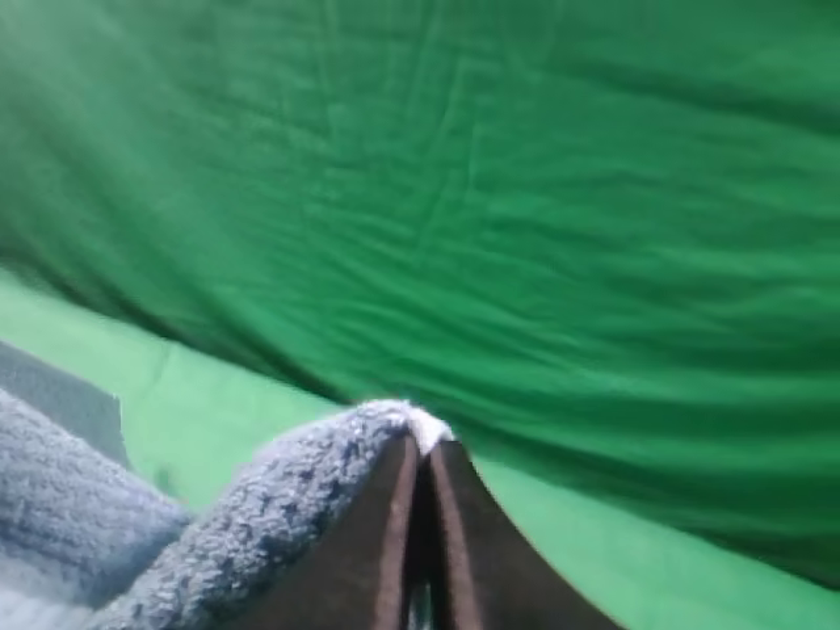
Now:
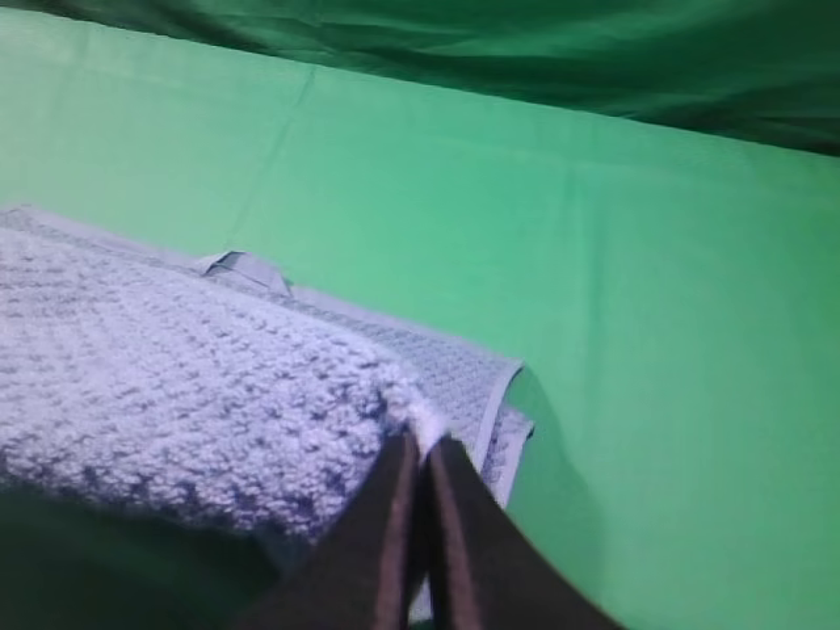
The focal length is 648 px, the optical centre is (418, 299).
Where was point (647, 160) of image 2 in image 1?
[736, 597]
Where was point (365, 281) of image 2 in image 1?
out of view
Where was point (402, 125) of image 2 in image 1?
hidden
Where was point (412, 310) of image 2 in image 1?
out of view
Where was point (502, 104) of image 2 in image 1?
[575, 498]
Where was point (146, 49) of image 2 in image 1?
[222, 382]
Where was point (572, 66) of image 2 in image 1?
[649, 470]
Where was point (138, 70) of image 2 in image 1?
[210, 404]
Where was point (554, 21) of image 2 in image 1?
[635, 432]
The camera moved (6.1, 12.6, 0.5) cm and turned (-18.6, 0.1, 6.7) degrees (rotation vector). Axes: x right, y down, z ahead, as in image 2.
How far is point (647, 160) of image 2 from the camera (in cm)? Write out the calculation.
Same point in image 1: (736, 597)
Lens distortion: small
Corrected for the turn = (736, 597) rotated by (18.6, -0.1, -6.7) degrees = (728, 334)
Disparity in y = 334 − 160 = 174 px
Pixels from centre = 334 − 299 = 35 px
Depth = (focal length × move down − pixels from centre × move ahead) ÷ disparity = (648 × 12.6 − 35 × 0.5) ÷ 174 = (8164.8 − 17.5) ÷ 174 = 8147.3 ÷ 174 = 46.8 cm
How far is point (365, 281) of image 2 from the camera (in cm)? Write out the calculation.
Same point in image 1: out of view, so can't triangulate
Depth by eye ≈ 45.2 cm
